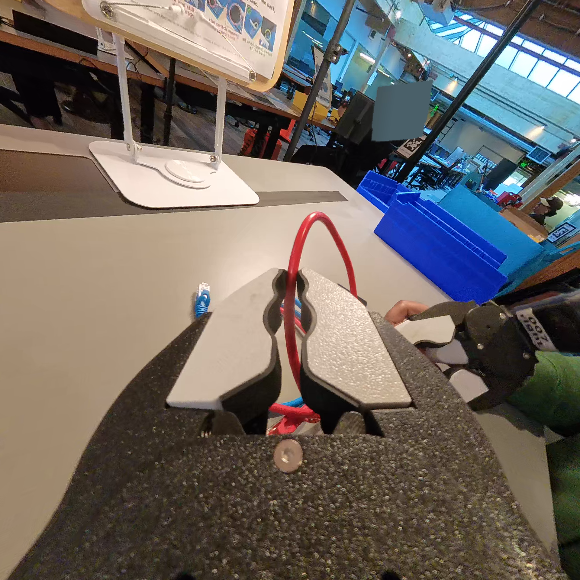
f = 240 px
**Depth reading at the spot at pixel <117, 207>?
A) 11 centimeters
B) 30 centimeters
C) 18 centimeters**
B

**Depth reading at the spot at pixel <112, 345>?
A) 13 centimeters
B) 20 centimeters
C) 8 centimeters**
B

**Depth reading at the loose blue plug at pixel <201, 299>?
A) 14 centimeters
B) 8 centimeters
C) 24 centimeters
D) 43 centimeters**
C

